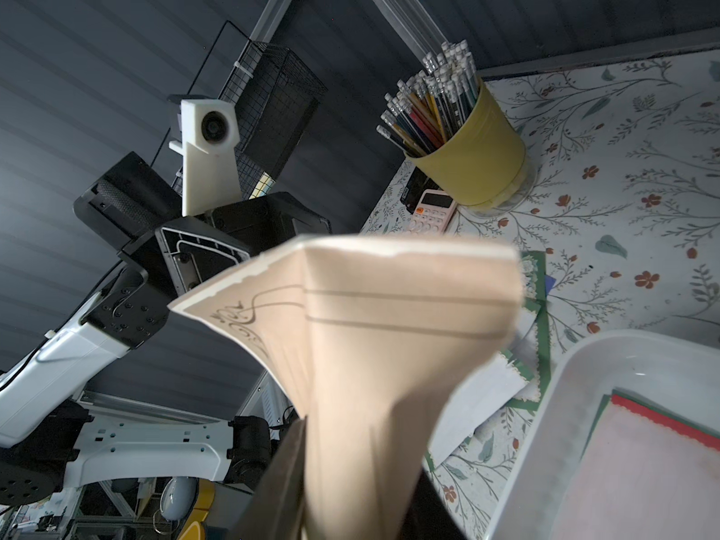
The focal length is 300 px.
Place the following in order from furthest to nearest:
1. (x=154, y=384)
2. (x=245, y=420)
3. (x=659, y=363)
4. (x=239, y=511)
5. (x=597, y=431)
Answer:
(x=154, y=384) → (x=239, y=511) → (x=245, y=420) → (x=597, y=431) → (x=659, y=363)

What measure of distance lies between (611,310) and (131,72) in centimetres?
71.8

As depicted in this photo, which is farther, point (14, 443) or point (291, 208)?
point (14, 443)

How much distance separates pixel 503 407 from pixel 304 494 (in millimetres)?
334

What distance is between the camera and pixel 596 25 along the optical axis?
0.42 metres

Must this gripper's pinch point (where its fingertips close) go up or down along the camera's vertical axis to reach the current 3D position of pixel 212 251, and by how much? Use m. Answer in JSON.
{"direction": "up", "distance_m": 0.060}

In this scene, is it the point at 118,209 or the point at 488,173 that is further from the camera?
the point at 488,173

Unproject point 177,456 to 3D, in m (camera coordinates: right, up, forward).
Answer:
(-0.247, -0.235, 0.403)

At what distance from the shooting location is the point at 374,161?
0.69 metres

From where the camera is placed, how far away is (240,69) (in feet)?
1.70

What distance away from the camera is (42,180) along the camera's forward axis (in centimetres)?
47.3

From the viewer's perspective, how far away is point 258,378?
0.80 meters

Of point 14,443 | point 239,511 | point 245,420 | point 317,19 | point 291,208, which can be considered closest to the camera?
point 291,208

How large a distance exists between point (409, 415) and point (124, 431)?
0.49 metres

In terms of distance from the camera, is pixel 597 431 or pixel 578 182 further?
pixel 578 182

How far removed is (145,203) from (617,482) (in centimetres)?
43.9

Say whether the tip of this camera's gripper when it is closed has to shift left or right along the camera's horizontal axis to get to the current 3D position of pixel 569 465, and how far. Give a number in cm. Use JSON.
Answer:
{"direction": "right", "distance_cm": 18.9}

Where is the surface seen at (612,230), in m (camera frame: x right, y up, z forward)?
(0.266, 0.039, 0.331)

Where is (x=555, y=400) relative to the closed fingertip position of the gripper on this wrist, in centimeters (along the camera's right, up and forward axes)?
(16.5, -5.2, 16.3)

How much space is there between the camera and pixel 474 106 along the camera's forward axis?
333 mm

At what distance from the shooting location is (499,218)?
0.44 meters

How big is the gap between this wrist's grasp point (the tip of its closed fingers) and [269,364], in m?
0.04

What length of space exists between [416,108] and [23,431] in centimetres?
55.4

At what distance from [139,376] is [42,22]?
2.026ft

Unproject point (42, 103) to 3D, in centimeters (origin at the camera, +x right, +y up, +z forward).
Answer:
(-48.8, 23.9, 43.9)

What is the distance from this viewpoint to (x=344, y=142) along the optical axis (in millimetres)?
652

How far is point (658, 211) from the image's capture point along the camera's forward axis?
30.8 centimetres
